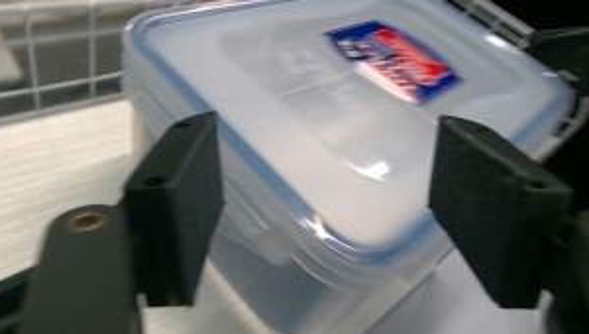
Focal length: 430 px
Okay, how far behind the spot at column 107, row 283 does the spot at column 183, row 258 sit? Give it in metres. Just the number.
0.021

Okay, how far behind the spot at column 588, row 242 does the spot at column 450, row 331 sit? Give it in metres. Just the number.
0.352

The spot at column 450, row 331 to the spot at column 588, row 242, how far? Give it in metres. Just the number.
0.396

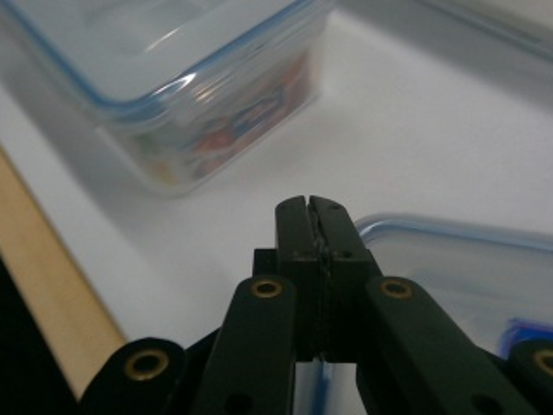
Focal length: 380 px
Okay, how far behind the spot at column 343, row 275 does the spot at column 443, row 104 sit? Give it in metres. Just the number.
0.132

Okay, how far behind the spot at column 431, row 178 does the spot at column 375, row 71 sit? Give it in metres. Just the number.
0.041

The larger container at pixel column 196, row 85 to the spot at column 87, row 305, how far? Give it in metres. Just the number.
0.110

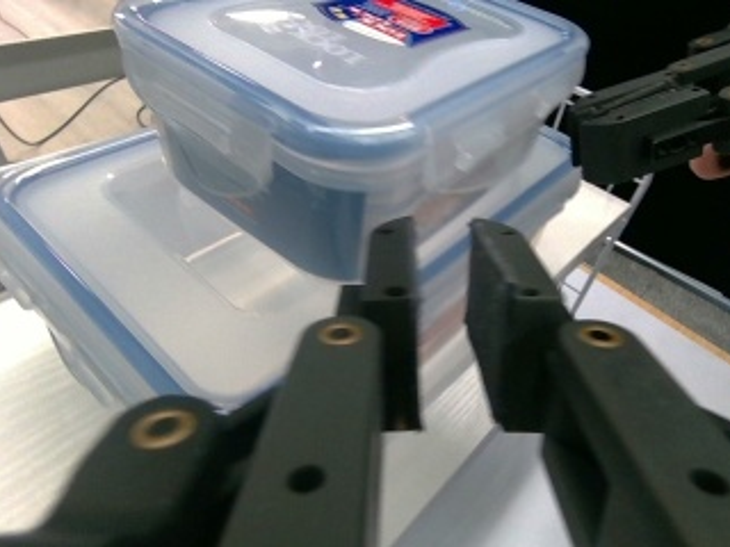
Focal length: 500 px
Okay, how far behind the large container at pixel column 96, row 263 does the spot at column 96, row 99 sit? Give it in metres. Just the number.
1.893

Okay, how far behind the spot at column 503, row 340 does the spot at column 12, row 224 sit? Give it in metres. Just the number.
0.067

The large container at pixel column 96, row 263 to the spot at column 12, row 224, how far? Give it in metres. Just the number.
0.031

